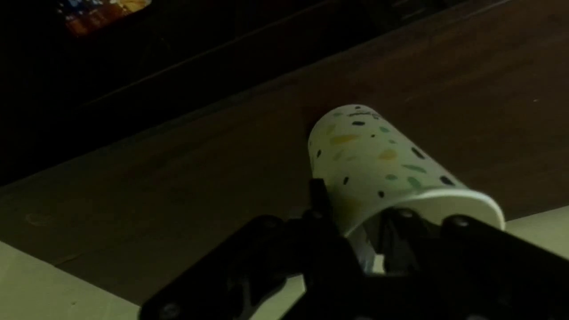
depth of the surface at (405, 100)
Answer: 23.2 cm
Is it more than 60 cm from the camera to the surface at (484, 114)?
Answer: No
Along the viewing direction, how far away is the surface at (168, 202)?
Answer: 29.3 cm
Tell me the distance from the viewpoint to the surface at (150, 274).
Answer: 39.4 cm
